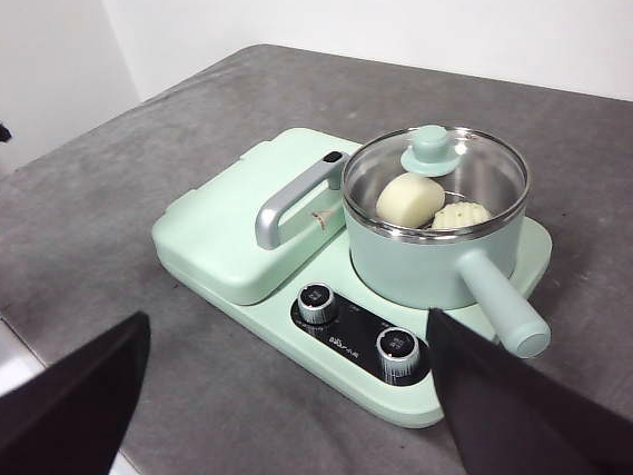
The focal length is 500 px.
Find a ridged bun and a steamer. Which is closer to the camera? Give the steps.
Ridged bun: pixel (460, 215), depth ≈ 43.0 cm
Steamer: pixel (427, 236), depth ≈ 38.6 cm
Comparison: 38.6 < 43.0
Closer to the camera: steamer
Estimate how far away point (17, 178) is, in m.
0.87
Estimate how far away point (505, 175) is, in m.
0.43
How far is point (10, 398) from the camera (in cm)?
8.3
